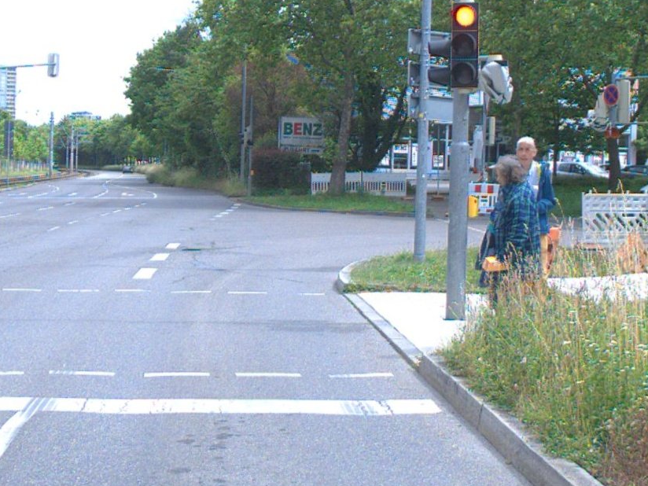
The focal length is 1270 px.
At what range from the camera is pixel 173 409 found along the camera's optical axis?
8.38m

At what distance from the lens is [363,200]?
49.2m

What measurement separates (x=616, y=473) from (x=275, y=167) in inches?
2065

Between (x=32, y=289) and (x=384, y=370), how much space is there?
695cm

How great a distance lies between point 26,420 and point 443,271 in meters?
10.1

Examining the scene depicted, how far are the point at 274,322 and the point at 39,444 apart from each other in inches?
237

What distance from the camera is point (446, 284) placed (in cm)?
1620

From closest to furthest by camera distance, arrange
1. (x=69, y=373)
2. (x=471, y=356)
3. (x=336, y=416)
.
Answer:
(x=336, y=416)
(x=471, y=356)
(x=69, y=373)

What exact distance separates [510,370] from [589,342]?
2.74 ft

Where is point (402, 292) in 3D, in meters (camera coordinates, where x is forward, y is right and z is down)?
(15.86, 0.96, 0.57)

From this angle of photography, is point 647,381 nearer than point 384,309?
Yes

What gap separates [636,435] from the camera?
6.12 meters

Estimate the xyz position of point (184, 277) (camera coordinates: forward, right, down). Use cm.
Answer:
(1779, -196, 46)

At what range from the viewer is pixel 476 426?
7.86m

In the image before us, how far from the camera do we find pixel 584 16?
42505 millimetres

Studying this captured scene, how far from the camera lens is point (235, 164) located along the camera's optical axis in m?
66.8

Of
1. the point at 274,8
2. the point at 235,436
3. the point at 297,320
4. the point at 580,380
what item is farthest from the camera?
the point at 274,8

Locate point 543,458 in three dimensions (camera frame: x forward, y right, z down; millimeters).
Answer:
(6444, 1084, 1012)

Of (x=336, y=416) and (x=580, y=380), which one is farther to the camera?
(x=336, y=416)

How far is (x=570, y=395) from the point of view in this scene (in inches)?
267

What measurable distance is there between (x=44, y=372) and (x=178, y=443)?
2751mm

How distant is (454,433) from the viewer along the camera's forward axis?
7635 mm

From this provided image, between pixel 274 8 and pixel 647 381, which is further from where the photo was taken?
pixel 274 8
